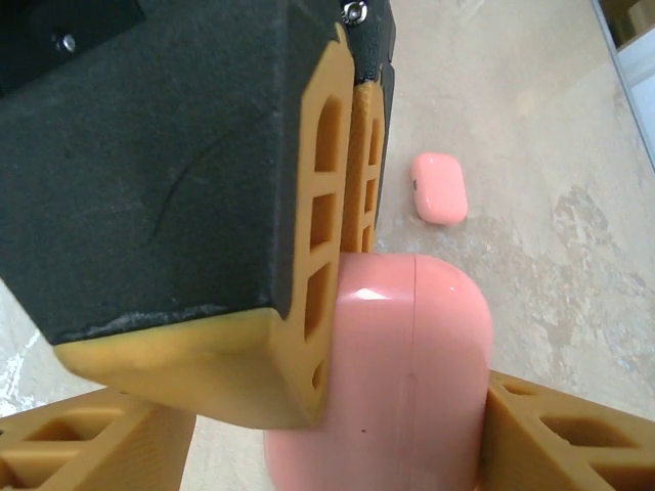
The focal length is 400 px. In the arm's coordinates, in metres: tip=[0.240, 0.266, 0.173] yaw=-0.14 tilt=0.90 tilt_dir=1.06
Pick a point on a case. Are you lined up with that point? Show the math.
Case: at (409, 378)
Going straight down, the gripper lands at: (328, 388)
Offset right in the picture ≈ 0.002 m
Offset up in the picture ≈ 0.001 m
Picture right, in the arm's axes = (cos(yaw), sin(yaw)) = (cos(-0.14), sin(-0.14)) = (0.990, -0.140)
Picture up, in the arm's axes = (-sin(yaw), cos(yaw)) = (0.140, 0.990)
Move = offset right × picture right + offset up × picture up = 0.002 × (0.990, -0.140) + 0.001 × (0.140, 0.990) = (0.002, 0.001) m
New position = tip + move = (0.240, 0.266) + (0.002, 0.001) = (0.242, 0.267) m
Length of the move = √(0.002² + 0.001²) = 0.002 m
Lined up (within 0.02 m)? 0.002 < 0.02, so yes
